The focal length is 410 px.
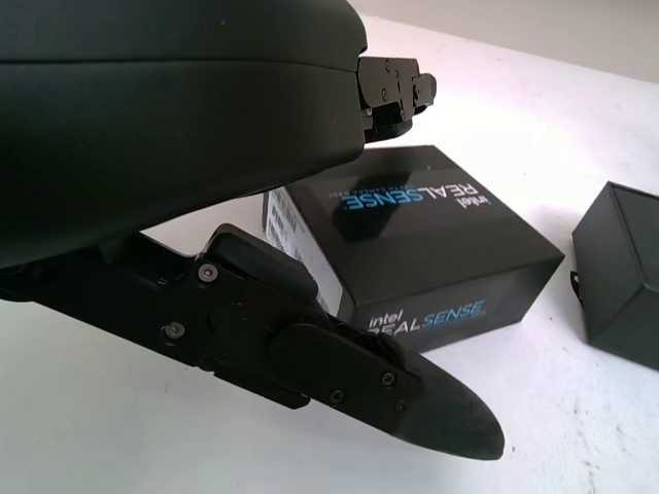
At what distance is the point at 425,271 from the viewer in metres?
0.12

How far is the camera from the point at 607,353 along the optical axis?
0.519 ft

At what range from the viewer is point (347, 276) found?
11.5cm

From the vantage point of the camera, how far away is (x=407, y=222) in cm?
13.7

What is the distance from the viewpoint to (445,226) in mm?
138

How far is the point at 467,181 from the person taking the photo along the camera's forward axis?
0.16 metres

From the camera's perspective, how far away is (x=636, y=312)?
0.14 m

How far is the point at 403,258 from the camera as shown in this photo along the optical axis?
0.12 m
